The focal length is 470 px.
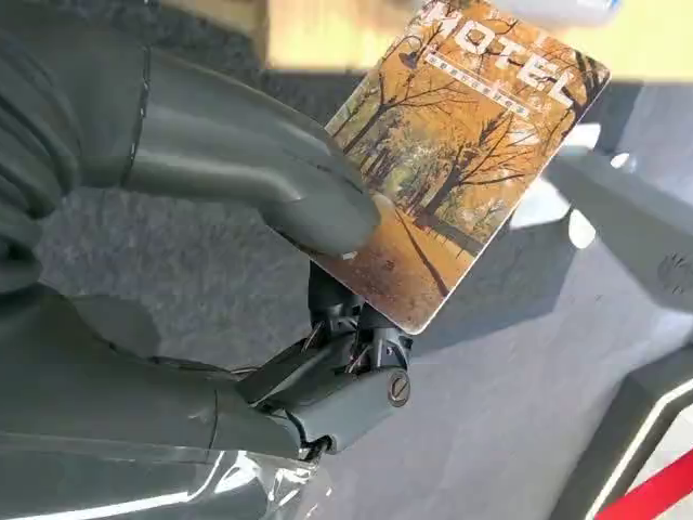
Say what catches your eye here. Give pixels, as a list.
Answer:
- hotel card (454, 163)

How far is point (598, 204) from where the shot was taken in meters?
1.05

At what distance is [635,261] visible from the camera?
39.01 inches

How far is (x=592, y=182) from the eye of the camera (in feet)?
3.46

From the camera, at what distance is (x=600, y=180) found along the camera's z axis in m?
1.05

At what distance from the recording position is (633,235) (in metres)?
0.98

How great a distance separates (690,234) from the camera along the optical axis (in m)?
0.88
